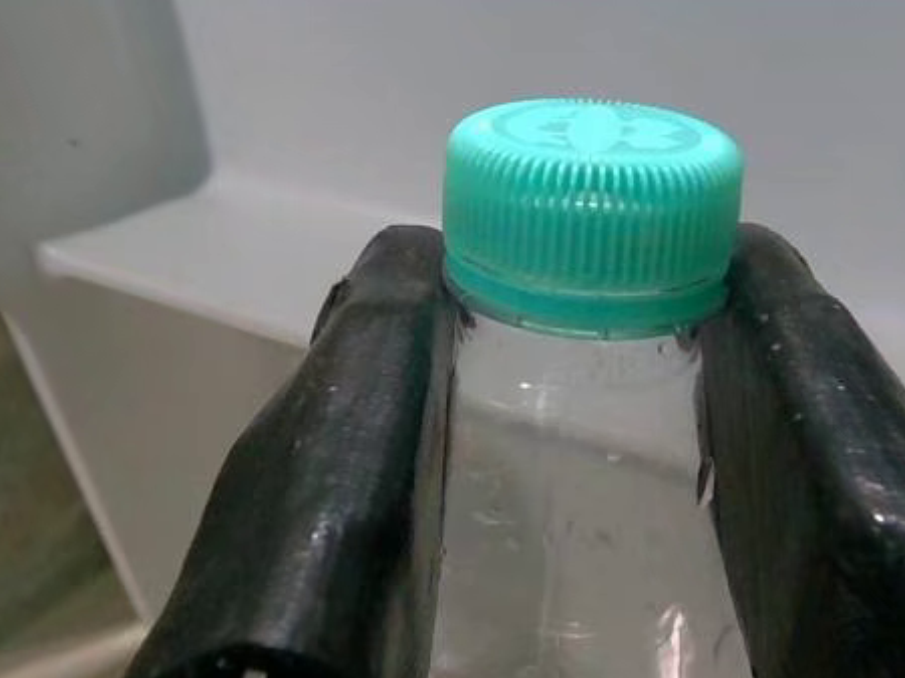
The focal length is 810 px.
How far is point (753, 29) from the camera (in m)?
0.215
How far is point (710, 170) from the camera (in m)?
0.076
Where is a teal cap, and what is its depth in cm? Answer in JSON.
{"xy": [592, 212], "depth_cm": 7.1}
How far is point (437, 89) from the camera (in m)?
0.270
